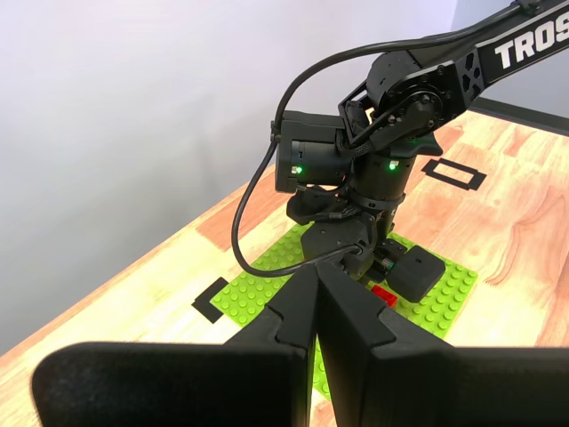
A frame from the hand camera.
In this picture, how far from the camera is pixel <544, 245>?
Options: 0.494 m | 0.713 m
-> 0.494 m
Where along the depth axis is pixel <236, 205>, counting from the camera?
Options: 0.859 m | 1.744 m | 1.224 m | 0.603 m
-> 0.603 m
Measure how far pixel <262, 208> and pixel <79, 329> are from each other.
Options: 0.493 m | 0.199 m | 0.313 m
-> 0.313 m
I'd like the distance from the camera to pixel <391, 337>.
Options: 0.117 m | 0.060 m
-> 0.060 m
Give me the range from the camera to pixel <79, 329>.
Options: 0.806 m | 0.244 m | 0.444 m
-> 0.444 m
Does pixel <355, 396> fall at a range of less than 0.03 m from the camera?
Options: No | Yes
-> No
